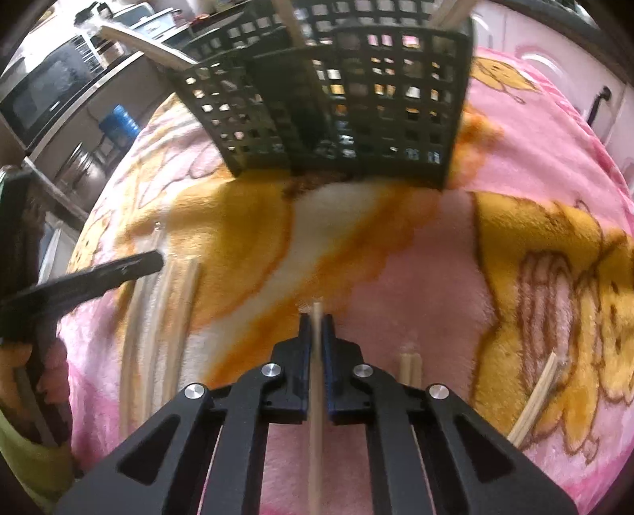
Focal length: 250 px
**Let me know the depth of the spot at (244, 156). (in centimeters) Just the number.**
18

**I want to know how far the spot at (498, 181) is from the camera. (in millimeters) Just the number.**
136

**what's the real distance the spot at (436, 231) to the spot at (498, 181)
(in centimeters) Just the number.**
8

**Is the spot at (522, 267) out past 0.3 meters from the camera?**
no

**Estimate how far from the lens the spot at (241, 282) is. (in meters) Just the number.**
0.15

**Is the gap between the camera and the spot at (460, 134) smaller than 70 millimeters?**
no

